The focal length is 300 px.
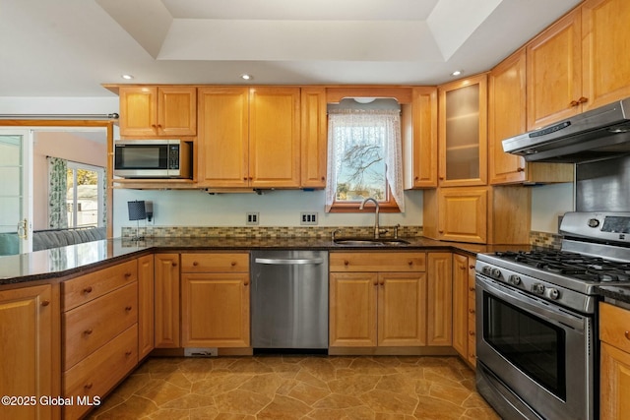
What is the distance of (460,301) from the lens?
2293mm

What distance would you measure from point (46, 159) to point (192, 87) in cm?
405

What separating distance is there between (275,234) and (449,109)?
1954mm

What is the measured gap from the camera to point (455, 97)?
2553 mm

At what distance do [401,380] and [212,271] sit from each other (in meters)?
1.62

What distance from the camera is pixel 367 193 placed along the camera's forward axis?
10.1 ft

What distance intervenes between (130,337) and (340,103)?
2.65 m

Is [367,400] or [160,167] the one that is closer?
[367,400]

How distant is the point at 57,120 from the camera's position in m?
2.97

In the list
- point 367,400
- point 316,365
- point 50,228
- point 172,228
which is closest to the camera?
point 367,400

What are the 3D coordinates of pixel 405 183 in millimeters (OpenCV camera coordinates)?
(875, -258, 2891)

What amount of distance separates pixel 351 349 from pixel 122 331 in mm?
1672

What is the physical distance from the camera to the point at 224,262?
2371 millimetres

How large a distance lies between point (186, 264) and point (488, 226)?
242 cm

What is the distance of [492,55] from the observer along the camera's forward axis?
215 cm

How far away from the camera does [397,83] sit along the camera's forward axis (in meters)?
2.59

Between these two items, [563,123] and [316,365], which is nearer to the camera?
[563,123]

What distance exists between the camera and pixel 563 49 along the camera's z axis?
174 cm

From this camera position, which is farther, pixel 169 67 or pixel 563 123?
pixel 169 67

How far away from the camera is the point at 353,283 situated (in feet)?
7.81

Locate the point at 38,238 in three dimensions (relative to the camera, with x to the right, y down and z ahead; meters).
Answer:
(-3.70, 0.38, 3.99)

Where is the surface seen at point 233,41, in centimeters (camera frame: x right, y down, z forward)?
(-60, -124, 219)

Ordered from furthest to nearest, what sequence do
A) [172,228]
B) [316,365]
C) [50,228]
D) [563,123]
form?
[50,228] > [172,228] > [316,365] > [563,123]
